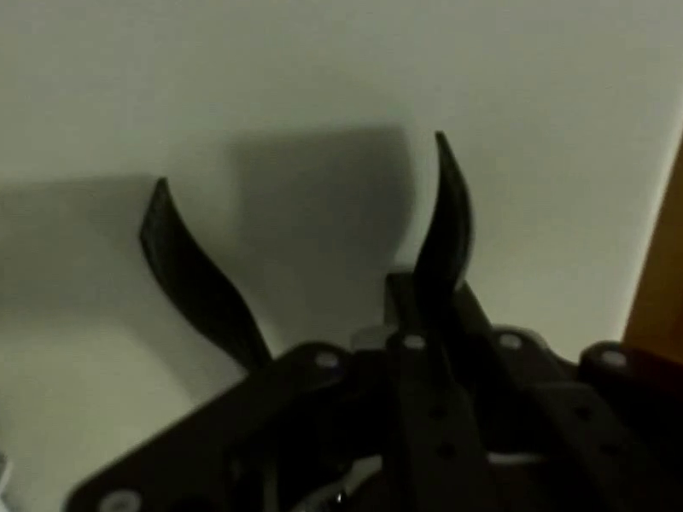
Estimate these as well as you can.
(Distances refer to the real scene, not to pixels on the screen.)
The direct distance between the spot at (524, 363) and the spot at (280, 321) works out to 7.6 cm.
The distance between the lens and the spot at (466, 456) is 8.9 cm.
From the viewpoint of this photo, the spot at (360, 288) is 17.2 cm away.
